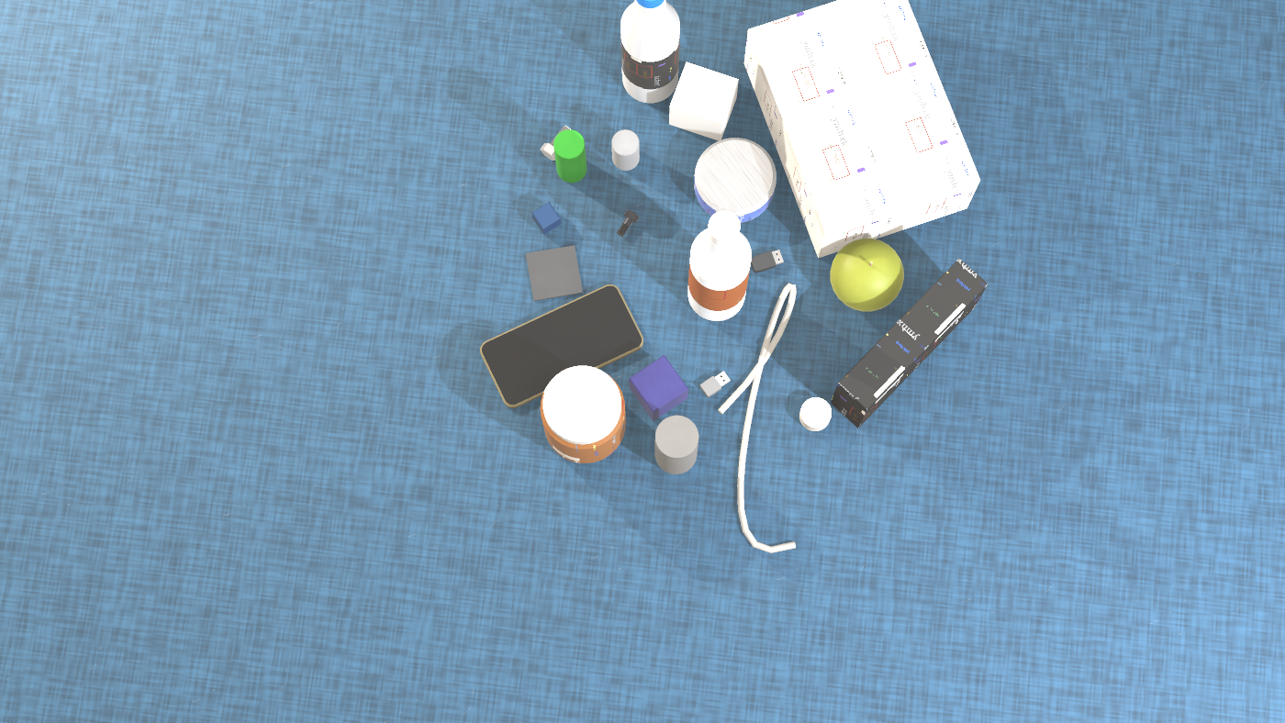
1. How far from the camera would you say the can located at <735, 178> is (metres)? Roughly is fine.
about 2.2m
2. Estimate how far from the lens the point at <875, 350> is. Report lengths in metres. Roughly is fine.
about 2.0m
3. Tell me the distance between the camera and the bottle located at <719, 268>. Report lengths in metres. Roughly is fine.
about 2.0m
4. What depth would a depth sensor at the camera report for the tile located at <553, 272> (metres)? Roughly is fine.
about 2.2m
5. Checking: how far is the point at <786, 131> from my camera right now (metres)? Roughly is fine.
about 2.1m
6. I want to know how far the point at <468, 95> is from the camera. Report lengths in metres. Roughly is fine.
about 2.2m
